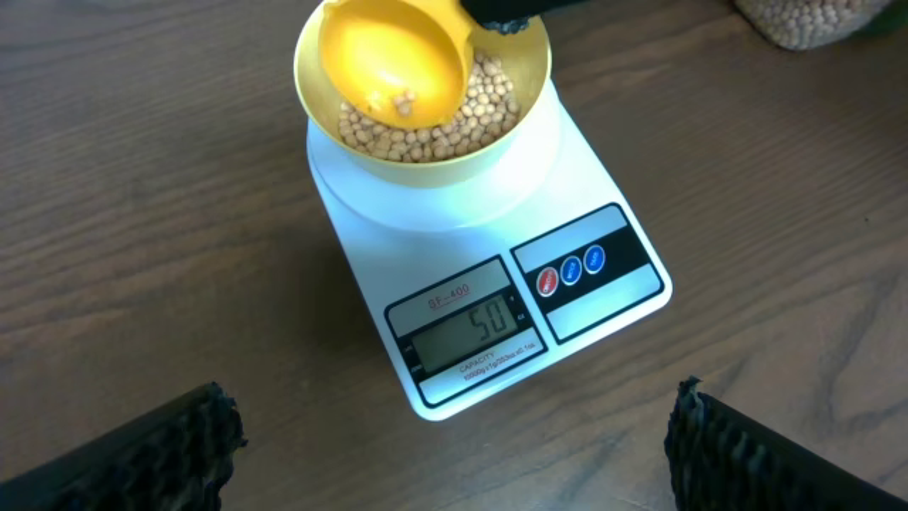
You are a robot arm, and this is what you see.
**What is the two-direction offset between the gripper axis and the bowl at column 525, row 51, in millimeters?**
right 34 mm, up 63 mm

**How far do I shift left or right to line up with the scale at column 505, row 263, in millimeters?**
right 26 mm

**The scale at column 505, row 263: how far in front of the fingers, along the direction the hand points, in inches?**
about 5.7 in

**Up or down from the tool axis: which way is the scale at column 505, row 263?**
down

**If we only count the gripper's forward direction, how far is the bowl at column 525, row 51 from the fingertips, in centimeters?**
about 18.2 cm

